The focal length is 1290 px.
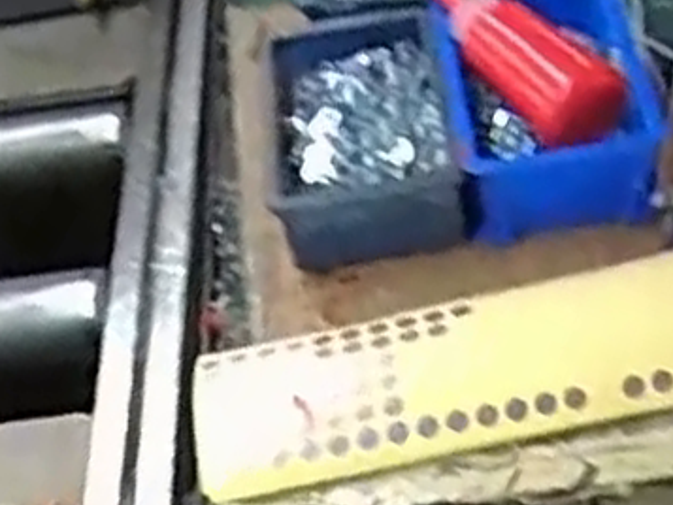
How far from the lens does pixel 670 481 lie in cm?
52.7

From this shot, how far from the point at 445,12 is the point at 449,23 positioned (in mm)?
10

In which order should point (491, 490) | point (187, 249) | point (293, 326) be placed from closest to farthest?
point (491, 490)
point (293, 326)
point (187, 249)

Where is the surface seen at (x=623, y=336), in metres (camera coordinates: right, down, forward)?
(0.125, 0.037, 0.558)

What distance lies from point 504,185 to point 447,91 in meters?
0.07

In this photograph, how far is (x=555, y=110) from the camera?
62.3 centimetres

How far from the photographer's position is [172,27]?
86.4 cm

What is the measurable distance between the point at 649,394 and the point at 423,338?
0.10 meters

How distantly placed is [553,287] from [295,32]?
0.24 m

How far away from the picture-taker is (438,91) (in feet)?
2.16

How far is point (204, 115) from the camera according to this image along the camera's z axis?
759 millimetres

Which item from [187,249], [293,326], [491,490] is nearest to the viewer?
[491,490]

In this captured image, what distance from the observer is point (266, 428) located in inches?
22.39

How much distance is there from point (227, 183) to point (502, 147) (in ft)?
0.48

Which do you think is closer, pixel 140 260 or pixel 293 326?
pixel 293 326

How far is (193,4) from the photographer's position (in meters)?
0.86

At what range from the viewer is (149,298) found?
686 mm

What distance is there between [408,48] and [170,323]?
0.19 m

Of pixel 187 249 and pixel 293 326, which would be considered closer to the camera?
pixel 293 326

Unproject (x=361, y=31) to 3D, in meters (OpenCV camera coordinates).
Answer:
(0.013, -0.120, 0.702)

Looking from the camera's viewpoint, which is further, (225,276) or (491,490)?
(225,276)

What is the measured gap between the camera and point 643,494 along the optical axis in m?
0.53

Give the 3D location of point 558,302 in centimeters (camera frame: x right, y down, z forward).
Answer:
(9.9, 2.2, 57.3)
